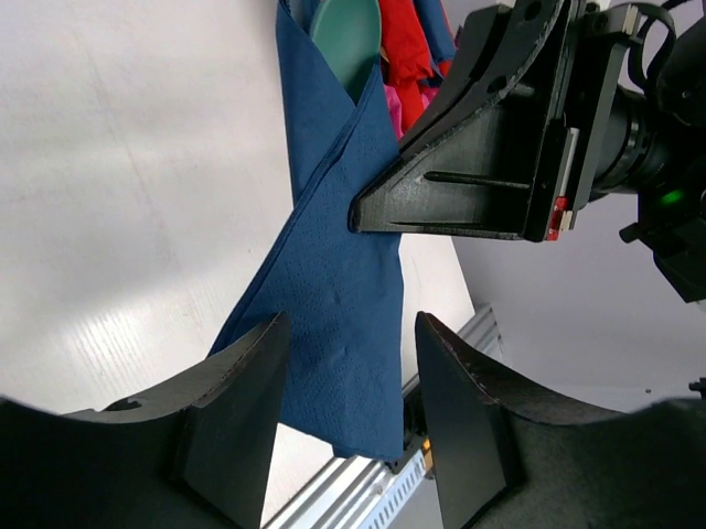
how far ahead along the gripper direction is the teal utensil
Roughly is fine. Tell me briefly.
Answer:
I'd say 0.08 meters.
